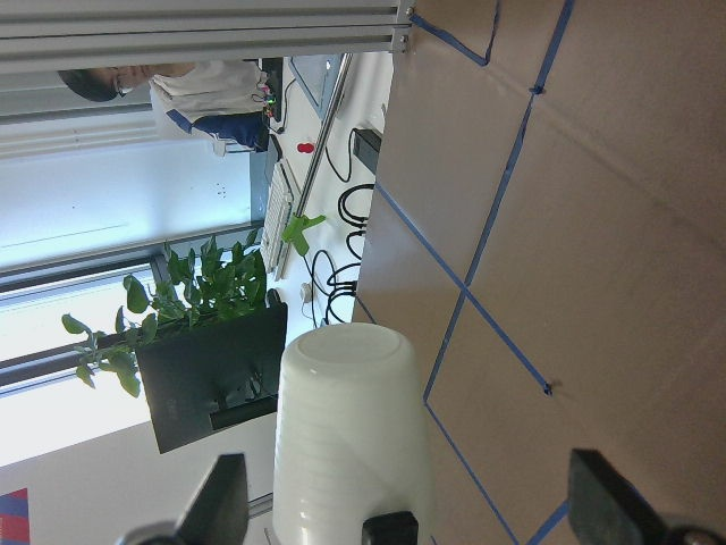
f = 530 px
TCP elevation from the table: 12.0 inches
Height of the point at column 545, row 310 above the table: 0.0 inches
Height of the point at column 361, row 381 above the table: 11.7 inches
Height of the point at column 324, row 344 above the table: 11.8 inches
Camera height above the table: 14.5 inches
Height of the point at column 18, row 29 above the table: 15.6 inches
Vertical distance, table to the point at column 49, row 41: 14.8 inches
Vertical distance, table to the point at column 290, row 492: 12.9 inches
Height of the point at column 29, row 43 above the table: 15.4 inches
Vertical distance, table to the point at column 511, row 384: 0.0 inches
